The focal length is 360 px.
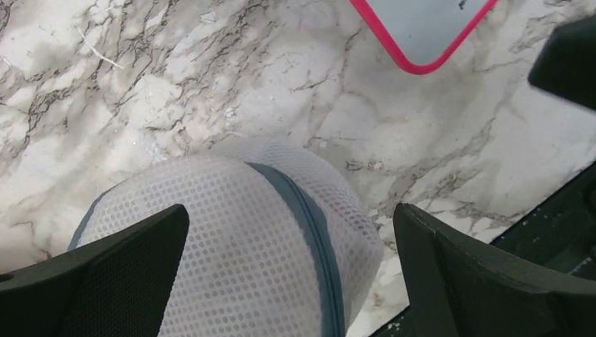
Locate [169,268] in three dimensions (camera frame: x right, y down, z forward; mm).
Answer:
(-45, 35, 128)

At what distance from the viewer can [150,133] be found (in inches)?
10.70

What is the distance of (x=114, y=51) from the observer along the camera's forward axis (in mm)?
261

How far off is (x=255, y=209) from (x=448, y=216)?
7.11 inches

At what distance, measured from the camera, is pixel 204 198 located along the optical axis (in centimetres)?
18.5

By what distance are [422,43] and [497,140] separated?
0.382ft

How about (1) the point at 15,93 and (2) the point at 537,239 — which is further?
(2) the point at 537,239

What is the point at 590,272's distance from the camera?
0.294m

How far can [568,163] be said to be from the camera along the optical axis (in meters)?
0.281

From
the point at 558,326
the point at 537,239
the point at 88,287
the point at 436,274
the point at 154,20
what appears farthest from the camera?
the point at 537,239

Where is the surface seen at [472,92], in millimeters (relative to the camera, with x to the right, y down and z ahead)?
(133, -58, 270)

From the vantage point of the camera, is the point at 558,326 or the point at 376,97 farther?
the point at 376,97

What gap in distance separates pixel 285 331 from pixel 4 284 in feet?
0.401

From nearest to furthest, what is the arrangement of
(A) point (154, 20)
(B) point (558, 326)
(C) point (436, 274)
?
(B) point (558, 326) < (C) point (436, 274) < (A) point (154, 20)

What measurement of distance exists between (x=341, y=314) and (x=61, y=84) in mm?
250

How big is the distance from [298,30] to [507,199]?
21.2cm

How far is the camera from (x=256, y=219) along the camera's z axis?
0.176m

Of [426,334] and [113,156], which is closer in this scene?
[426,334]

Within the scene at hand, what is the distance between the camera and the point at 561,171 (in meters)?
0.282

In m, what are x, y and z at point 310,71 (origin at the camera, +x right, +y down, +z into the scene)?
(0.009, -0.072, 0.266)

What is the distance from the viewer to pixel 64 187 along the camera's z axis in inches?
10.92

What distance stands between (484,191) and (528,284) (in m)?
0.245

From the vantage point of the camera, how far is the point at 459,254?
0.293 ft
